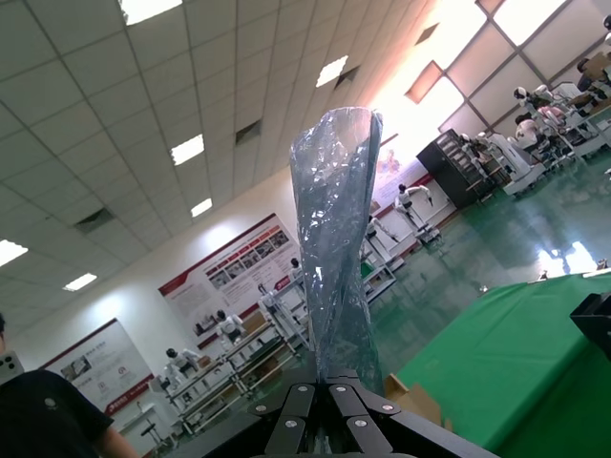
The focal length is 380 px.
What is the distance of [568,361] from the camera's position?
778 mm

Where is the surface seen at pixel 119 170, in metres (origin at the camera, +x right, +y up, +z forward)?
(-2.086, 0.651, 4.242)

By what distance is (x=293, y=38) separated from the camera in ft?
13.897

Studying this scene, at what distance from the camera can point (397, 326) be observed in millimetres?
4445

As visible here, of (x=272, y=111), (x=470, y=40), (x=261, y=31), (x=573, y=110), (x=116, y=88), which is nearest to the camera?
(x=116, y=88)

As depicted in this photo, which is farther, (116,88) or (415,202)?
(415,202)

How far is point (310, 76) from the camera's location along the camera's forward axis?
5.235m

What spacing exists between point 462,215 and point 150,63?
21.150 feet

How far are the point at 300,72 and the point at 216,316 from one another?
437.7 centimetres

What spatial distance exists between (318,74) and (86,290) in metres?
5.330

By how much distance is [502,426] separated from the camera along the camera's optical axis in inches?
28.56

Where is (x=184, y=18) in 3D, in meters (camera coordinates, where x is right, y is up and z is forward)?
(-0.974, 1.721, 3.057)

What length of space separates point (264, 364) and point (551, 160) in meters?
5.507

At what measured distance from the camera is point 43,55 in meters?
2.554

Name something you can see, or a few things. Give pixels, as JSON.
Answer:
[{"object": "packaging", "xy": [335, 247]}]

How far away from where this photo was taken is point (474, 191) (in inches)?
278.63

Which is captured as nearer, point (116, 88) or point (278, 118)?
point (116, 88)

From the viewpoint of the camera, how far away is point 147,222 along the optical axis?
19.098 ft
